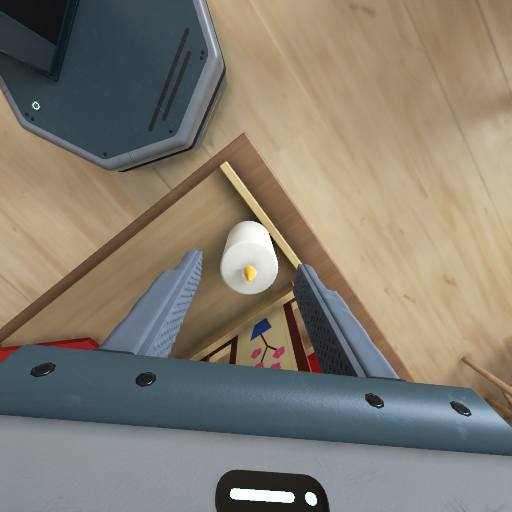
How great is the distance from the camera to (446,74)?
0.905 metres

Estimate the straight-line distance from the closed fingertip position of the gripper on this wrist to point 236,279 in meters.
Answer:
0.012

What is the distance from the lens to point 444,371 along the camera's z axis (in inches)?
50.99

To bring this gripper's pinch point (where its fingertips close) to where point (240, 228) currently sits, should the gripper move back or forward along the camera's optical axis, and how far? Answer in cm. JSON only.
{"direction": "forward", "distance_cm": 3.9}

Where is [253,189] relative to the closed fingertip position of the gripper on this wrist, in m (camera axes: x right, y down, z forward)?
(0.003, -0.080, 0.067)

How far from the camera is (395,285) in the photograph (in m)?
1.145

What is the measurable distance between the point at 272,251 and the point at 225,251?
0.117ft

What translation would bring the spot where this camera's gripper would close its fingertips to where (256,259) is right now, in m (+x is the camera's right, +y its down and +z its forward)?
(0.006, -0.010, -0.003)

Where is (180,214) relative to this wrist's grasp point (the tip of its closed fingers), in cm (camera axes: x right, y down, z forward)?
(-7.1, -5.4, 6.5)

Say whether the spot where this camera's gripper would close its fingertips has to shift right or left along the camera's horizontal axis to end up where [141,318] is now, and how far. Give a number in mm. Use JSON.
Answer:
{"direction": "left", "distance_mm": 40}

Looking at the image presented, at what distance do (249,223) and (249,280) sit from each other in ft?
0.297

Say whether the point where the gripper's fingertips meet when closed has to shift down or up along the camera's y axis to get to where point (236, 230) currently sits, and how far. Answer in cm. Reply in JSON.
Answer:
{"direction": "up", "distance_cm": 3.6}

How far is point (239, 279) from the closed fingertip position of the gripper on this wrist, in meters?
0.010

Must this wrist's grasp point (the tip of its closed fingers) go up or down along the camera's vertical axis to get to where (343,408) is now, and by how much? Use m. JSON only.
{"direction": "down", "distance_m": 0.025}

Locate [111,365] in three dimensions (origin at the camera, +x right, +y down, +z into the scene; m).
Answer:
(-0.037, 0.028, 0.069)

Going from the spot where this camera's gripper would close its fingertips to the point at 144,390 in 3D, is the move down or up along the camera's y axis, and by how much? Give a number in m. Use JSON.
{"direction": "down", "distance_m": 0.019}

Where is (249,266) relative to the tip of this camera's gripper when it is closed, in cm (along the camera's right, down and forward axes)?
(0.1, -0.5, -1.0)

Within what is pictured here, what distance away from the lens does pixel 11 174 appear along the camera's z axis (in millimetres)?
966

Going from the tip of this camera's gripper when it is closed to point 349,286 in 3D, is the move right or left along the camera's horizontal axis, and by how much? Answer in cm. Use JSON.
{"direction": "right", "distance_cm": 11.3}

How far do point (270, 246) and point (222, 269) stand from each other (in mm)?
42
